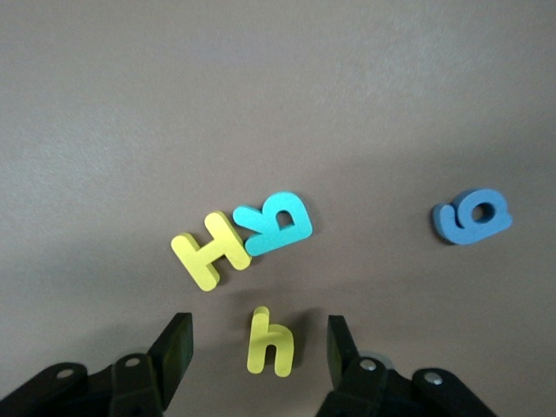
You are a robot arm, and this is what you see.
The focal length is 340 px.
The camera depth at point (165, 176) is one hundred sixty-six millimetres.
The camera depth at point (24, 175) is one hundred sixty-six millimetres.
In this image, the depth of point (39, 75) is roughly one hundred sixty millimetres.
Looking through the camera, point (427, 317) is about one hundred seventy-four millimetres away.
Measured from the camera, point (274, 195) is one hundred fifty-eight millimetres away.
